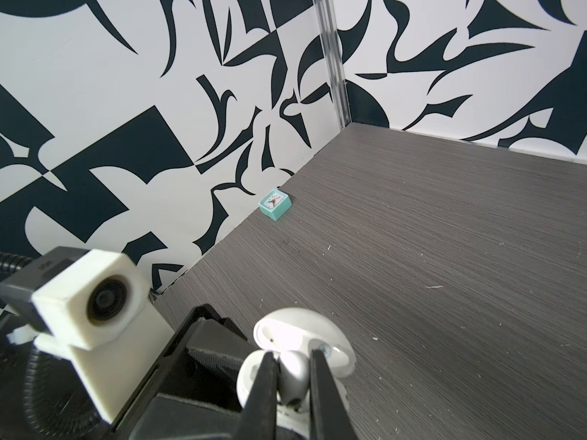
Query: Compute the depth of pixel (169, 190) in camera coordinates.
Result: 56.2 centimeters.
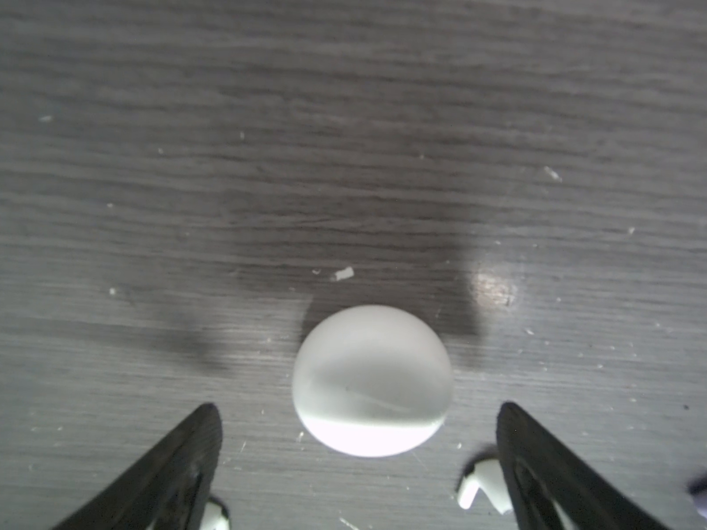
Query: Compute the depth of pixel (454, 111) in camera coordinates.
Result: 7.0 centimeters.
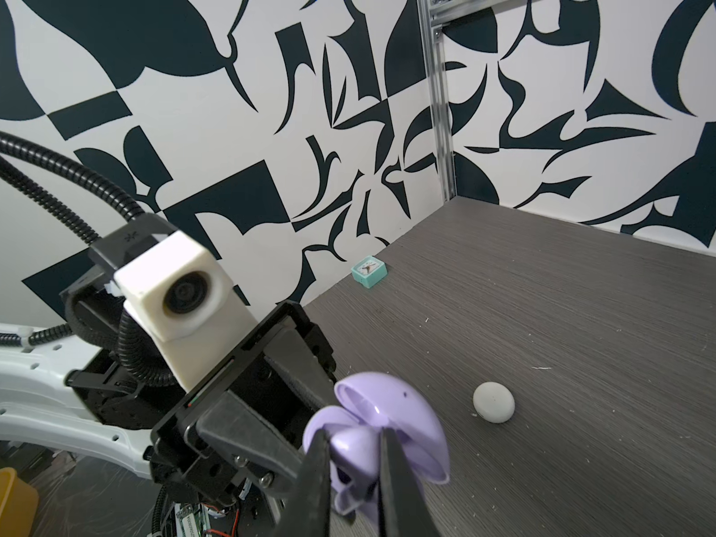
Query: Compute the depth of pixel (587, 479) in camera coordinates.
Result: 31.8 centimeters.
